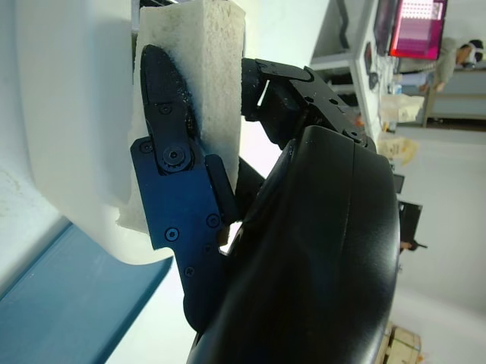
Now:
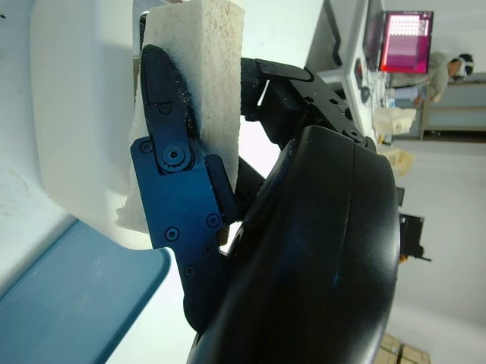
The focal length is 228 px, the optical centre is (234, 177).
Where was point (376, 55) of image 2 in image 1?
[386, 39]
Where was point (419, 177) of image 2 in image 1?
[420, 166]
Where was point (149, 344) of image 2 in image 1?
[151, 338]
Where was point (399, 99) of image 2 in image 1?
[405, 85]
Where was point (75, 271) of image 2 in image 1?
[74, 270]
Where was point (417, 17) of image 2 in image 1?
[431, 0]
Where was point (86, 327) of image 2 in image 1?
[87, 325]
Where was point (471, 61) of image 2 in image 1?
[481, 47]
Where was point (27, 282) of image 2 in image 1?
[24, 284]
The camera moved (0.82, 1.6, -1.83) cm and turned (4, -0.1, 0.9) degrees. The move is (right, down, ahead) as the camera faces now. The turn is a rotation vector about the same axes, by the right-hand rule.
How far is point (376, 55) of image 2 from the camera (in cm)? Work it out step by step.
In image 1: (386, 39)
Lens distortion: small
Corrected for the turn = (386, 39) rotated by (-4, 0.1, -0.9) degrees = (379, 58)
Disparity in x = 379 − 376 = 3 px, too small to triangulate
Estimated depth ≈ 130.4 cm
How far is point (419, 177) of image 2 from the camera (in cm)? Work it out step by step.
In image 1: (420, 166)
Lens distortion: small
Corrected for the turn = (420, 166) rotated by (-4, 0.1, -0.9) degrees = (420, 179)
Disparity in y = 179 − 177 = 2 px, too small to triangulate
Estimated depth ≈ 367.2 cm
